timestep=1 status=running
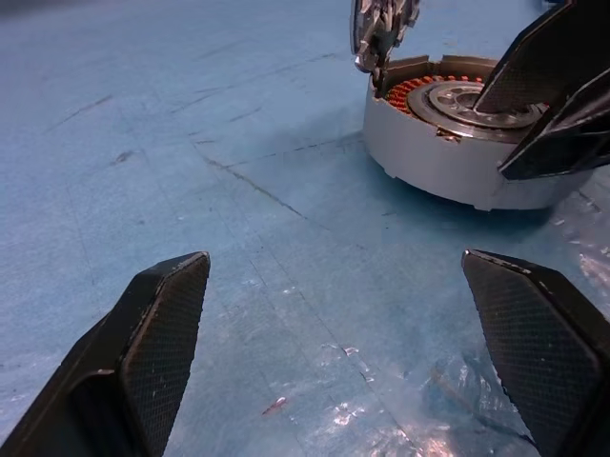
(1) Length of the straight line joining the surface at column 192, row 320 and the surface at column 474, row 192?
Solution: approximately 0.103 metres
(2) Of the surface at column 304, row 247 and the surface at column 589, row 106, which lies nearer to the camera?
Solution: the surface at column 589, row 106
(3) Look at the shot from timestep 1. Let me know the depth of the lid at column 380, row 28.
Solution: approximately 0.133 metres
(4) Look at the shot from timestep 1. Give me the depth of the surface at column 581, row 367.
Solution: approximately 0.061 metres
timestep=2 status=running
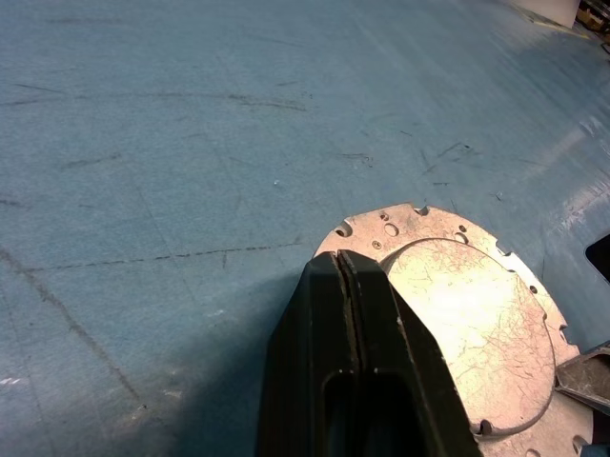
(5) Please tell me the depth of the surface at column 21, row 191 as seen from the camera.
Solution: approximately 0.116 metres
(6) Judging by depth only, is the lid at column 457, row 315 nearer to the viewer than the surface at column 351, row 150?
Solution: yep
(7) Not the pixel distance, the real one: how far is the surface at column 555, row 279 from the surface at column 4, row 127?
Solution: approximately 0.274 metres
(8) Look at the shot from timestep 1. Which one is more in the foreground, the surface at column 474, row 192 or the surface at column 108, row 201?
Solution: the surface at column 474, row 192
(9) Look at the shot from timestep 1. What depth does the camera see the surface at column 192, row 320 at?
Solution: approximately 0.090 metres
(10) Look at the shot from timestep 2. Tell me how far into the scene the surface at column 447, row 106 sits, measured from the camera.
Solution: approximately 0.293 metres
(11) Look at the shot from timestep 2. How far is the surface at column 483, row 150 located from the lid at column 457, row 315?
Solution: approximately 0.208 metres
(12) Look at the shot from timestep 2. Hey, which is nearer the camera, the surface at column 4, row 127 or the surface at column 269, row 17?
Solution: the surface at column 4, row 127
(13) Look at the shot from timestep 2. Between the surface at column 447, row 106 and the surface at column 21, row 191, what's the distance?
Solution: approximately 0.281 metres
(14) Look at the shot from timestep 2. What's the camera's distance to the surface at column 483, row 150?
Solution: approximately 0.275 metres
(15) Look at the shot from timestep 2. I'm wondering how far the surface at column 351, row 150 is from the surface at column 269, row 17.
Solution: approximately 0.122 metres
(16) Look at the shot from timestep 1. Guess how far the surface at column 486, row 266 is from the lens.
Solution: approximately 0.092 metres
